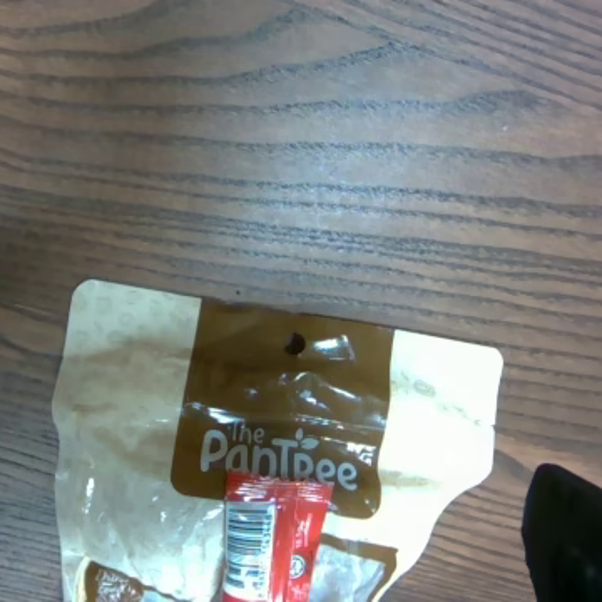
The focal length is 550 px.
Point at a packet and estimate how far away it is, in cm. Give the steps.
Location: (213, 390)
Endpoints: (58, 436), (451, 498)
Span in pixels = √((451 − 58)² + (498 − 436)²) = 398 px
Physical span ≈ 14.1 cm
Depth = focal length × physical span / span in pixels = 550 × 14.1 / 398 = 19.5 cm
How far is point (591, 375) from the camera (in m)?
0.21
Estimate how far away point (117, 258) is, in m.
0.19
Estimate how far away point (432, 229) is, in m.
0.19
